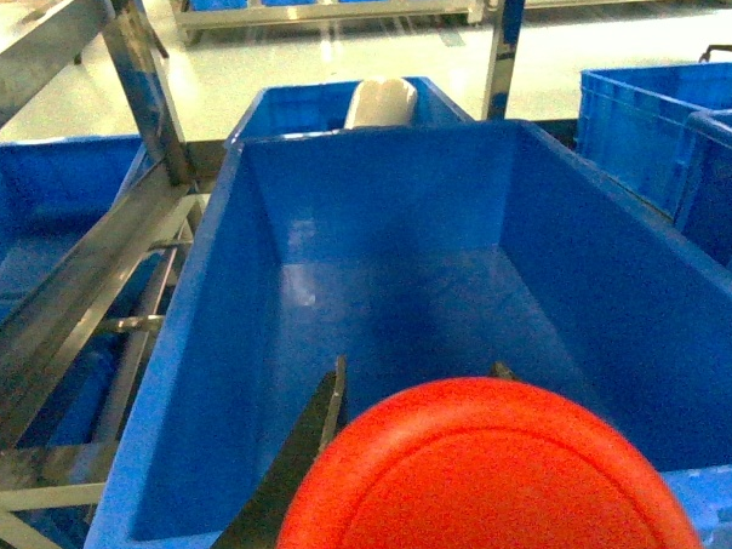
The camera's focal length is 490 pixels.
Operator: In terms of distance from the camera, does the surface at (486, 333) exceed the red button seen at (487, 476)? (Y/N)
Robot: Y
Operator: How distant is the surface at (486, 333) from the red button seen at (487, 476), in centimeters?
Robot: Best guess: 48.3 cm.
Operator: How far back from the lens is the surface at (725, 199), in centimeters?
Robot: Roughly 55.7 cm from the viewpoint.
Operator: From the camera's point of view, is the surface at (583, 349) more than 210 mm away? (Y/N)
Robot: Y
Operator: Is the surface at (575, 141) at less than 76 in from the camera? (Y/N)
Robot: Y
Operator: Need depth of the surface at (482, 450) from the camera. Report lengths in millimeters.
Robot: 65 mm, roughly.
